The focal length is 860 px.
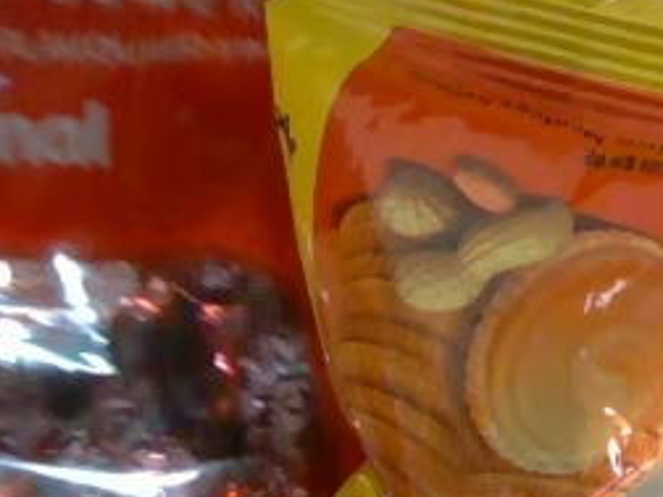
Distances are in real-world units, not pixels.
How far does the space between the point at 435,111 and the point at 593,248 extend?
1.7 cm

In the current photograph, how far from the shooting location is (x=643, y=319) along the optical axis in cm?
6.4

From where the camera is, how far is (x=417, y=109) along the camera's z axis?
71 mm

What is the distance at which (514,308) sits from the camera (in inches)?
2.58

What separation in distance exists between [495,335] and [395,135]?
0.018m

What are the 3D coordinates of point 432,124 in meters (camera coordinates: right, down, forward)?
(0.009, -0.010, 0.070)

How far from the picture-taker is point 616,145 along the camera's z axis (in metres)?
0.068

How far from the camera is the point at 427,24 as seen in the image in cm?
7.4

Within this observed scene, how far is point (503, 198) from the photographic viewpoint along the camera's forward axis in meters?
0.068

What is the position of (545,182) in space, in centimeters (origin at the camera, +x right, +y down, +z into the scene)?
(1.7, -0.5, 6.7)

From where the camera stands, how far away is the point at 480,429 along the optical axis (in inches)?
2.59

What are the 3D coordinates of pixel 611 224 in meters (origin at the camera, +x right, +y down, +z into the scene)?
(0.022, -0.002, 0.066)

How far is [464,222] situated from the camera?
0.068 m

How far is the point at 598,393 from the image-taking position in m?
0.064
